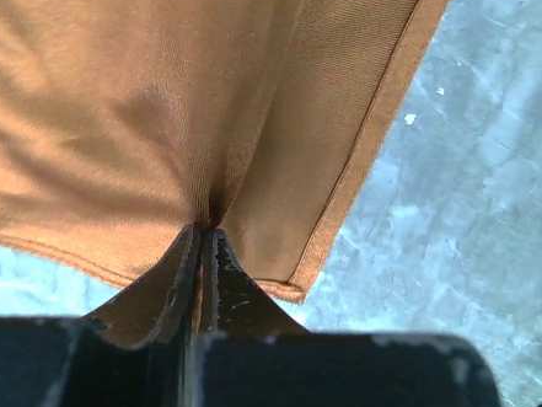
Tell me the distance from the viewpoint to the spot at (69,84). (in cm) 13.9 cm
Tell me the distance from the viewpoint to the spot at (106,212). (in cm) 16.5 cm
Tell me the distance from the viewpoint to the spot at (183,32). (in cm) 12.4 cm
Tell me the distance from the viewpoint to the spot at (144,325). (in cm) 7.5 cm
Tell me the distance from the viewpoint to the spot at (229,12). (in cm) 12.0 cm
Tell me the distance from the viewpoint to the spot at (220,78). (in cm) 13.0 cm
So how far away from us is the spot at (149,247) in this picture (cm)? 17.2 cm
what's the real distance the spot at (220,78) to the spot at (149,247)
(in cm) 7.2 cm
